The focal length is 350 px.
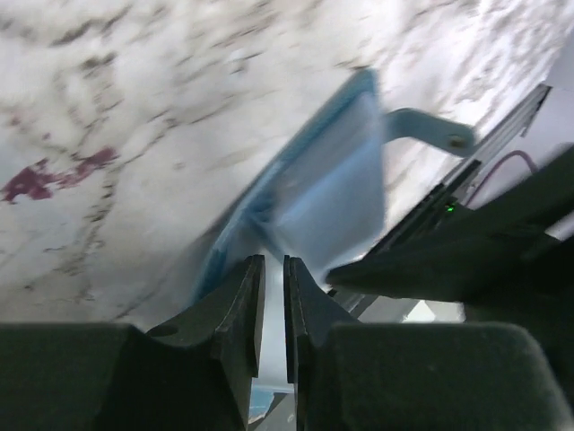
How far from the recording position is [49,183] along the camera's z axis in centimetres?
8.1

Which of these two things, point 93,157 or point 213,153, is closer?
point 93,157

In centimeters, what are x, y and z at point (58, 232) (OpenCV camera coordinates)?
(-5.9, 0.3, 8.9)

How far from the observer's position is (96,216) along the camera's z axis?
95mm

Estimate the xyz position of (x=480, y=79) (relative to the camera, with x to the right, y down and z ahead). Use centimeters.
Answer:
(15.3, -11.2, 27.9)

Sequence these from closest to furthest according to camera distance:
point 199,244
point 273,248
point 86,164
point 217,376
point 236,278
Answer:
point 217,376
point 86,164
point 236,278
point 199,244
point 273,248

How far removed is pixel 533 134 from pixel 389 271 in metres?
0.582

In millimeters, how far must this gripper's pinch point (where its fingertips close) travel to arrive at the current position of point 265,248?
12

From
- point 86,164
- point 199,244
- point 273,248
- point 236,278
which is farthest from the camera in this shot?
point 273,248

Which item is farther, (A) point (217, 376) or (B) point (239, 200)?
(B) point (239, 200)

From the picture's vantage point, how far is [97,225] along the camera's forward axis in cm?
9.7

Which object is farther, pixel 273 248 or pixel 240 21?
pixel 273 248

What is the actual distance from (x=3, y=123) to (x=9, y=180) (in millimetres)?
13

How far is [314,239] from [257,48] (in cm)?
8.5

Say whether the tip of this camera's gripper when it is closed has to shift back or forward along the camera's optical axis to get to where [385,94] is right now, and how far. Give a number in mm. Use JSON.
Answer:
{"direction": "forward", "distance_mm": 28}

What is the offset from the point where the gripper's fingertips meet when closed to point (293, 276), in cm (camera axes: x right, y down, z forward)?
(0.8, 0.0, -3.2)

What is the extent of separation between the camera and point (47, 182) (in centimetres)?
8.1

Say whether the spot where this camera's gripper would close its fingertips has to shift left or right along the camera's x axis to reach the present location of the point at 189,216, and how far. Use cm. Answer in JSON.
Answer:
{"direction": "left", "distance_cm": 2.8}

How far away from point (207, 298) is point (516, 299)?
0.138 metres

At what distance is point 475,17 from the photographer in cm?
20.6

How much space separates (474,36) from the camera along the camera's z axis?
221 mm

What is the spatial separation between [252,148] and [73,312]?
7.8 centimetres

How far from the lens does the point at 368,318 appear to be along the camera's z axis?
1.585ft

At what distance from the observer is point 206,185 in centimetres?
12.0

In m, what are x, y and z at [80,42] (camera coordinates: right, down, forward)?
(-0.042, -0.036, 0.070)

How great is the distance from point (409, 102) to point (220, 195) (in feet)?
0.443

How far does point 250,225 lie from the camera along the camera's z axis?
142 millimetres
